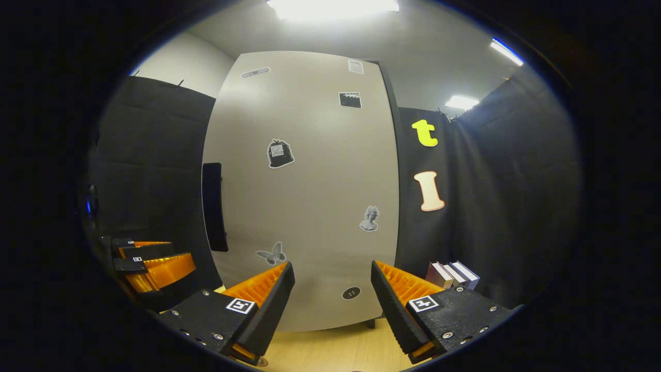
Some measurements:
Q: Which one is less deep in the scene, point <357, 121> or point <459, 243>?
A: point <357, 121>
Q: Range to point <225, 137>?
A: 23.2 cm
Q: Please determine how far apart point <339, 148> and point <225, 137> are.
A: 20.9 cm
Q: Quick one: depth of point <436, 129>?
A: 110.7 cm
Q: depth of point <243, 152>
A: 24.1 cm
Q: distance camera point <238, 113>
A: 23.7 cm
